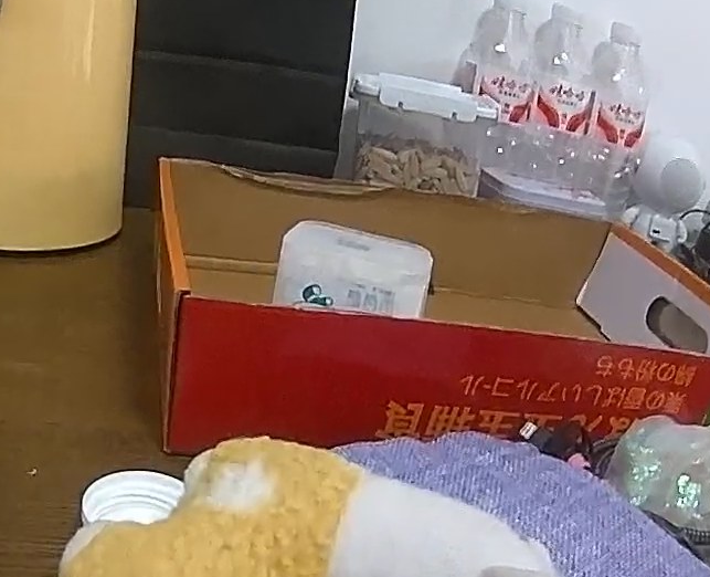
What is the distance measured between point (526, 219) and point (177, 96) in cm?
28.5

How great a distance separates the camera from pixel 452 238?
1.865 feet

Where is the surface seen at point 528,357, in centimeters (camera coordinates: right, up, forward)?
(7.4, -2.7, 34.3)

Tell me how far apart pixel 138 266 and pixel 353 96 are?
9.90 inches

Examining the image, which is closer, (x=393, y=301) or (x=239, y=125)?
(x=393, y=301)

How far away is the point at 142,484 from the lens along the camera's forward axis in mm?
275

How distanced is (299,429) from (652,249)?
32.8 cm

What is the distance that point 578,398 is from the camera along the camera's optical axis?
0.360 meters

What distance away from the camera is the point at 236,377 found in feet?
1.034

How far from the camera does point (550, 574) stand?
0.210 meters

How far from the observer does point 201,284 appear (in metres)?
0.504

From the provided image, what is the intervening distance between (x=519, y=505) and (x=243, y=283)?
0.291 m

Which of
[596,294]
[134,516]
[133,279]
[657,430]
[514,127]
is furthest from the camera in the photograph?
[514,127]

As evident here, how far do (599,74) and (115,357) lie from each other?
0.597 m

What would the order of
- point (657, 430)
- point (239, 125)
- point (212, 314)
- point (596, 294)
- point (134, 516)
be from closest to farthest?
point (134, 516)
point (212, 314)
point (657, 430)
point (596, 294)
point (239, 125)

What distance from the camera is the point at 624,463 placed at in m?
0.327

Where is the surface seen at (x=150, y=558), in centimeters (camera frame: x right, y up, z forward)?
(-4.9, -6.6, 19.0)

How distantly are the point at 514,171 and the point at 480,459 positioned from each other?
518 mm

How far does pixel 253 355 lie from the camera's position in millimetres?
313

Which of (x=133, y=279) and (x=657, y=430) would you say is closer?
(x=657, y=430)

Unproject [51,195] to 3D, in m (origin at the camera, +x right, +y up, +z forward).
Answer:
(-0.191, 0.063, 0.502)

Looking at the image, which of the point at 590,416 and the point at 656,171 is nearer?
the point at 590,416

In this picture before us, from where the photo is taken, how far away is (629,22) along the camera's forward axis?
801 millimetres
